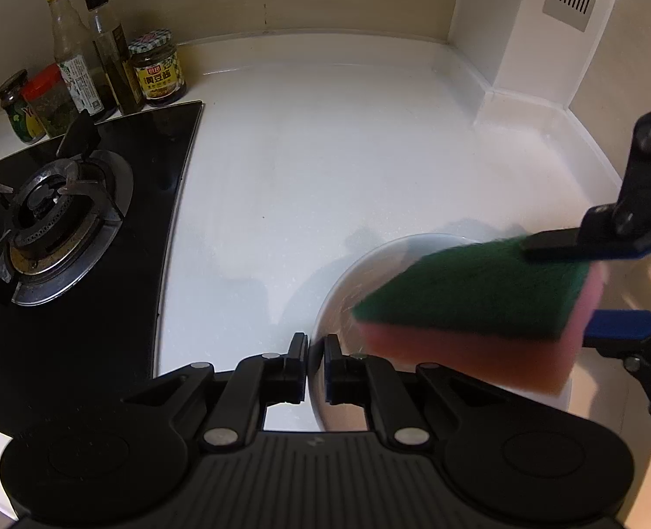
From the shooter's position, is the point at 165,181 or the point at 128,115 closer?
the point at 165,181

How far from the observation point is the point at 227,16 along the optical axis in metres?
0.340

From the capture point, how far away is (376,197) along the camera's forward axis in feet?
0.972

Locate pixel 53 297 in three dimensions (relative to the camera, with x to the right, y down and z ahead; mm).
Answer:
(-250, 31, 220)

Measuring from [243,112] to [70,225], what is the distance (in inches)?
9.35

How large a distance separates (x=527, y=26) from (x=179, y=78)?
1.472 feet

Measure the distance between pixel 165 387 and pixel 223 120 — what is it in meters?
0.351

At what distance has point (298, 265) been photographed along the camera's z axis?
257 mm

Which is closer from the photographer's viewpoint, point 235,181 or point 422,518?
point 422,518

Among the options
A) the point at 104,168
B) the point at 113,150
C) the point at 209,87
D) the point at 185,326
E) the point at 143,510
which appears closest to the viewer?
the point at 143,510

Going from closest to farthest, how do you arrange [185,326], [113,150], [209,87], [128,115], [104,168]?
[185,326]
[104,168]
[113,150]
[128,115]
[209,87]

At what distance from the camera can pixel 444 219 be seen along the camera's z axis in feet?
0.945

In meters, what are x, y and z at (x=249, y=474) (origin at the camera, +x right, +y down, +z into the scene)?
(-0.014, 0.038, 0.049)

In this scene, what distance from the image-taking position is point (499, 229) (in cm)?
28.6

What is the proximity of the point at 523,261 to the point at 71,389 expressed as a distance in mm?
317

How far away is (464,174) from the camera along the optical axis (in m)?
0.321

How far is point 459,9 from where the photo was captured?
1.099 ft

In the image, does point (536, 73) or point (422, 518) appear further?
point (536, 73)

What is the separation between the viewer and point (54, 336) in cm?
20.5

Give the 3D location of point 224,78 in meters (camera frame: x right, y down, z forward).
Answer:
(-0.146, -0.271, 0.400)

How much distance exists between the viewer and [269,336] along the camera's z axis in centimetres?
22.8

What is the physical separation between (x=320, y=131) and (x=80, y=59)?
13.32 inches

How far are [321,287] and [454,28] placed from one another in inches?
17.34
